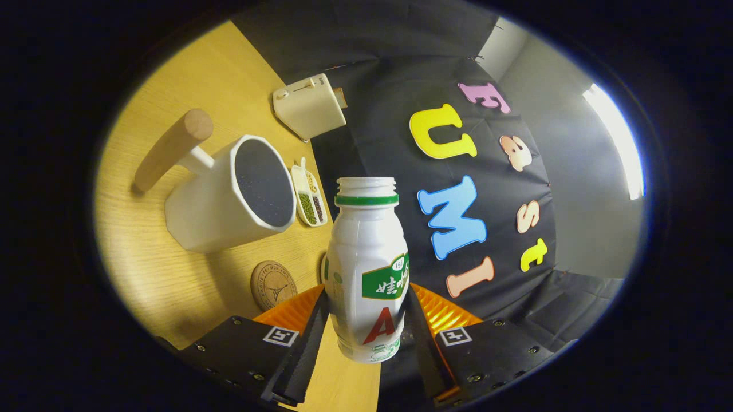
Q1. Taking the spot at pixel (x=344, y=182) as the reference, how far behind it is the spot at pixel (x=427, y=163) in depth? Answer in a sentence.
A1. The gap is 74.5 centimetres.

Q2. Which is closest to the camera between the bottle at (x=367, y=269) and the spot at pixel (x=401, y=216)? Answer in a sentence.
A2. The bottle at (x=367, y=269) is closer.

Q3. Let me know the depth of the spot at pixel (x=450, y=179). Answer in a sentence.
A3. The spot at pixel (x=450, y=179) sits about 84.0 centimetres away.

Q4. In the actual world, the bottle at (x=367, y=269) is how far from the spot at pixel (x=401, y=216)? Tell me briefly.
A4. About 75.6 centimetres.

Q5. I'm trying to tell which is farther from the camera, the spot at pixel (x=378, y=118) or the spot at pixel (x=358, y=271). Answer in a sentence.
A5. The spot at pixel (x=378, y=118), it's more distant.

